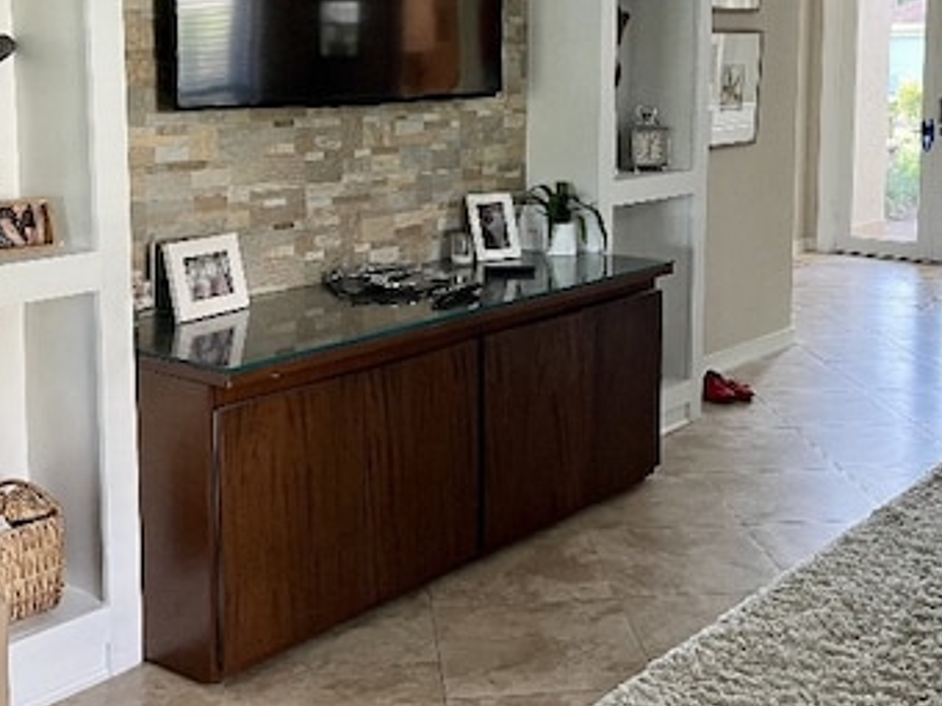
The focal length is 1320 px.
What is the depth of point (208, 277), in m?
3.277
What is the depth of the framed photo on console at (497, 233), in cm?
421.1
